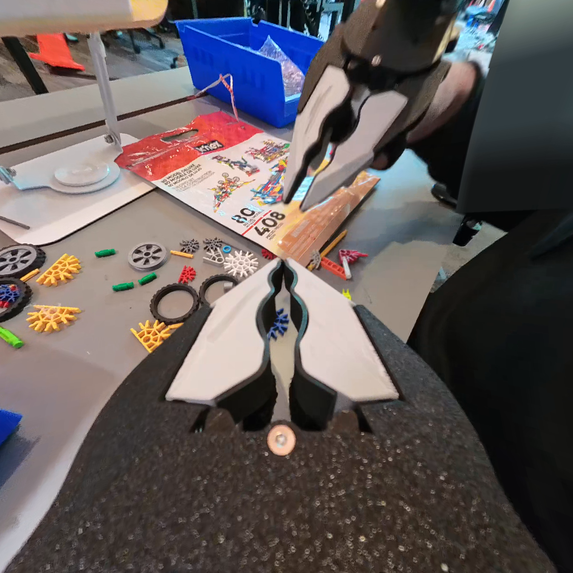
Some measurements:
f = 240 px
In three-dimensional space, how far apart are the printed bag near <217, 173> and the tabletop near <93, 356>?
Answer:
28.2 cm
distance from camera to the printed bag near <217, 173>?
Answer:
35.9 cm
Relative to the camera, is the tabletop near <93, 356> nearer than the point at <177, 440>? Write 1 for yes and 0 for no.
Answer:
0
Please report the distance between the lens and the point at <354, 397>.
Answer:
6.3 cm
How far away from the viewer does the point at <5, 97> sit?
Answer:
189.9 cm
please estimate depth for the point at <310, 408>
Answer:
7.5 cm
please estimate depth for the point at <551, 353>
Answer:
17.0 cm
From where this photo was taken, how far away is the point at <386, 168>?
Answer:
20.1 cm
